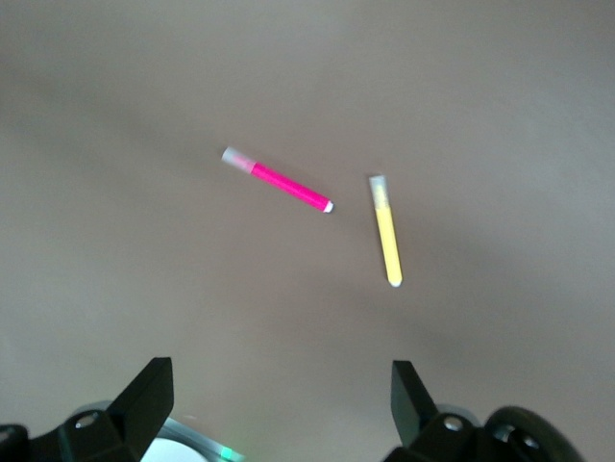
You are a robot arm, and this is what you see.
Across and up/down, how far is the magenta pen seen at 232,156 from where the TCP is pointing? A rough figure will do.
Answer:
Approximately 0.07 meters to the left and 0.11 meters up.
Relative to my fingertips, how far to the side is the yellow pen seen at 377,182? A rough figure will do.
Answer:
That's 0.09 meters to the right.
In the wrist image, what vertical offset does the yellow pen seen at 377,182 have from the end effector's pointing axis? A rough figure will do.
Answer:
Move 0.09 meters up.
Forward distance along the tool axis, fingertips to the magenta pen seen at 232,156? A rough figure will do.
Answer:
Approximately 0.27 meters.
Is the yellow pen seen at 377,182 beyond where the jaws end up after a 0.15 meters advance along their pointing direction?
Answer:
Yep
